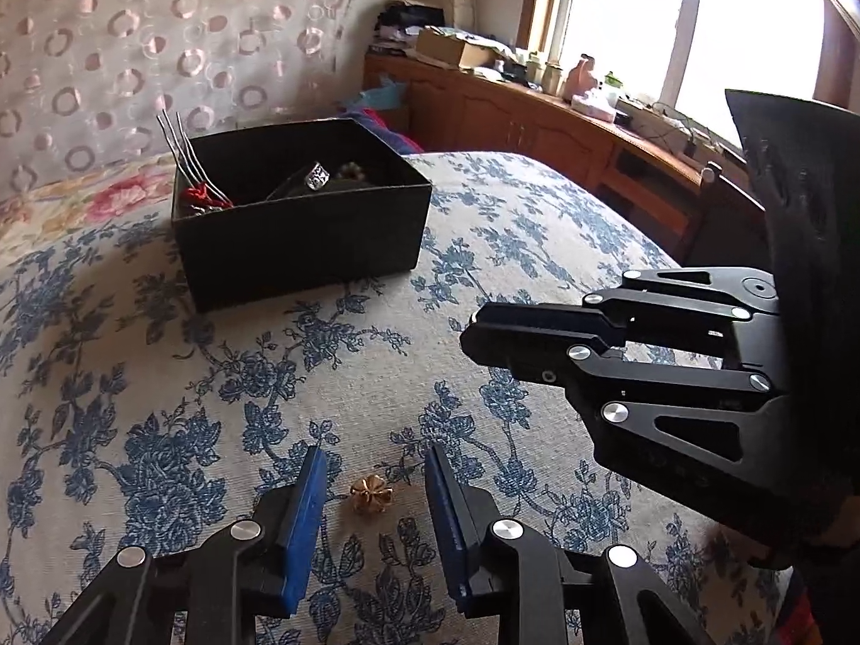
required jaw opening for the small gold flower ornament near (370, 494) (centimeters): 1.6
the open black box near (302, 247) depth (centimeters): 17.9
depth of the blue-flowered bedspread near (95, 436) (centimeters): 13.4
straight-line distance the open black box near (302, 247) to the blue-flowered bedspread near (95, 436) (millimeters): 132
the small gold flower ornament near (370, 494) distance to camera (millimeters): 131
